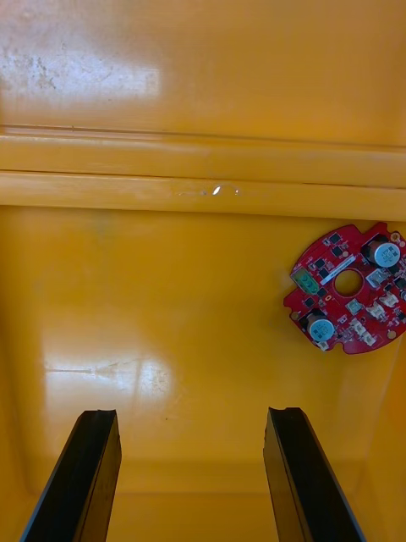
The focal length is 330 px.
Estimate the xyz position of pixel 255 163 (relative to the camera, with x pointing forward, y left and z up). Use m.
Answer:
(0.146, -0.027, 0.044)

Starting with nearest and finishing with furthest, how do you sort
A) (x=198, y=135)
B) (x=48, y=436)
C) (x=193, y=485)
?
(x=198, y=135) < (x=48, y=436) < (x=193, y=485)

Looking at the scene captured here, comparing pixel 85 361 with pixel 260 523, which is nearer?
pixel 85 361

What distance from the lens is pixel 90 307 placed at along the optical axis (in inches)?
9.36

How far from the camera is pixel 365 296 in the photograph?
8.96 inches

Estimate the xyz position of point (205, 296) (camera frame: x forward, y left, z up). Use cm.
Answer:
(23.7, -0.8, -2.4)

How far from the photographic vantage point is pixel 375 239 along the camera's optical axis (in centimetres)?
22.1

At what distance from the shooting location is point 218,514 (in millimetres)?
294

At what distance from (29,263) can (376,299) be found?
240 millimetres

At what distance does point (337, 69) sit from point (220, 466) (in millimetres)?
314

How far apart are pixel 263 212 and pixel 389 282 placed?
0.420 feet

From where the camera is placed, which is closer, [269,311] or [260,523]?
[269,311]

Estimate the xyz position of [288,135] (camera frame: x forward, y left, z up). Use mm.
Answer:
(203, -57, 78)

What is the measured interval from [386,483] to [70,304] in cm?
29.3

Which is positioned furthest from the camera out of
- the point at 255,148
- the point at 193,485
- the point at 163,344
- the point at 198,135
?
the point at 193,485

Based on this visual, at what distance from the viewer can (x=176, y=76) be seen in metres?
0.19

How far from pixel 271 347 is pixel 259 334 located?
1.6 centimetres

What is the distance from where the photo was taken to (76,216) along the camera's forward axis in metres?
0.22

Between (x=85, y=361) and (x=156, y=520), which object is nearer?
(x=85, y=361)

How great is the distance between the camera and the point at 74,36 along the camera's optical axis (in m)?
0.18

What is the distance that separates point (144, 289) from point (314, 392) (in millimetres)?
161

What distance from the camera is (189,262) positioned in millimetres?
228

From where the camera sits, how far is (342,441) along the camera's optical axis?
0.29 m
